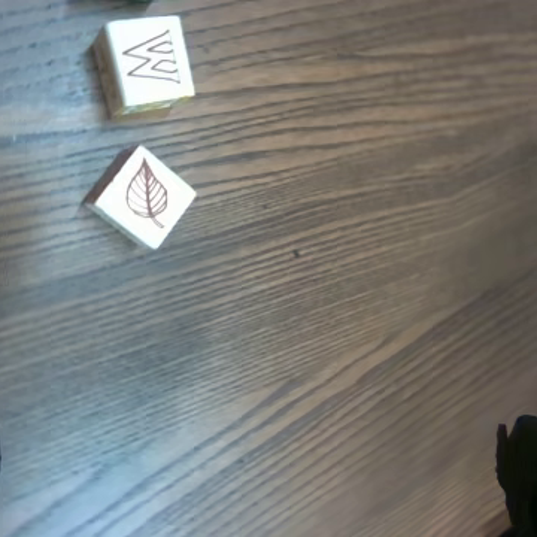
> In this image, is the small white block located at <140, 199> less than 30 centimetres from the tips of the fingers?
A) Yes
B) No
A
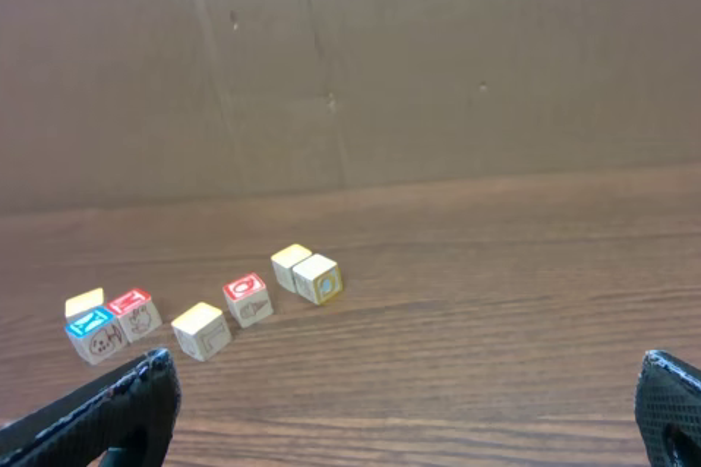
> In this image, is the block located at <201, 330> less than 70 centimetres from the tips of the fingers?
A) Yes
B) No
A
